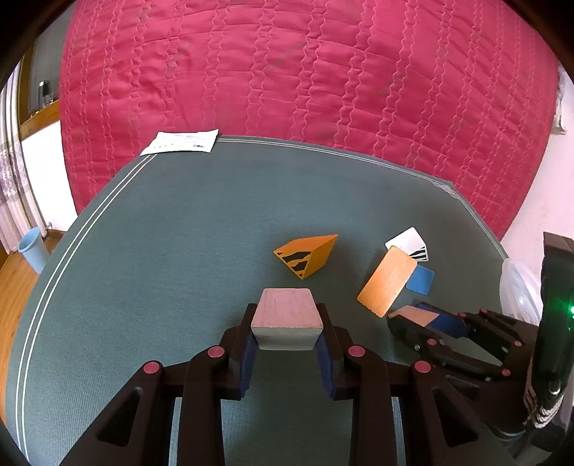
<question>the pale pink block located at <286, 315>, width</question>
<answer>3.2 centimetres</answer>
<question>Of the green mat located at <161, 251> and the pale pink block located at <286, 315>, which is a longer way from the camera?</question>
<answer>the green mat</answer>
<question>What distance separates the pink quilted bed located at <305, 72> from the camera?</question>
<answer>34.3 centimetres</answer>
